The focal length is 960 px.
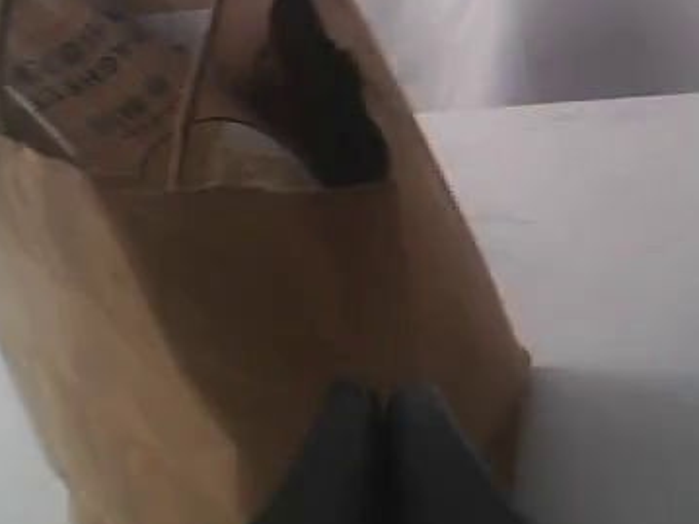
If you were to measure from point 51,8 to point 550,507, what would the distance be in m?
0.290

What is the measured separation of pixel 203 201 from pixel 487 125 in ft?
1.731

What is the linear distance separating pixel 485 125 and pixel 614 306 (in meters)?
0.255

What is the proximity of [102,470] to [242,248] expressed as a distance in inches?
6.34

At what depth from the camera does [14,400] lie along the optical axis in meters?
0.583

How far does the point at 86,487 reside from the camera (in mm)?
397

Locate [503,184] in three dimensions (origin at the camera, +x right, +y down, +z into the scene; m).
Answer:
(0.107, -0.054, 0.665)

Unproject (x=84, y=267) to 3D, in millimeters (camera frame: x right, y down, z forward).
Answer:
(-80, 2, 292)

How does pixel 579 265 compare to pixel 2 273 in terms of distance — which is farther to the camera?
pixel 579 265

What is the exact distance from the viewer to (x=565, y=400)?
478 mm

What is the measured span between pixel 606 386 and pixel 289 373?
0.245 metres

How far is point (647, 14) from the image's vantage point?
750 millimetres

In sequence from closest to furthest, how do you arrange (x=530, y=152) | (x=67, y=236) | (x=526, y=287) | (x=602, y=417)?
(x=67, y=236)
(x=602, y=417)
(x=526, y=287)
(x=530, y=152)

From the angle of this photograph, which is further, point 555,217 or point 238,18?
point 555,217

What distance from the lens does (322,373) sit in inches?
11.38

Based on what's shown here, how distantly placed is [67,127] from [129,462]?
0.403 ft

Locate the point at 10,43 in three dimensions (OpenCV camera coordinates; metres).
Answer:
(-0.120, -0.078, 0.340)

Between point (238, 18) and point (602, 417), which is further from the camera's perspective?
point (602, 417)

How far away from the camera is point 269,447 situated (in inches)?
11.85

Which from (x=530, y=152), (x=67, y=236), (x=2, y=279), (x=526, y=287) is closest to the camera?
(x=67, y=236)

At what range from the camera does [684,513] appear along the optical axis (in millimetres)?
409

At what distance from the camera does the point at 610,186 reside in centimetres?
63.2

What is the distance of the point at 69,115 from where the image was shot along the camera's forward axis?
0.328m
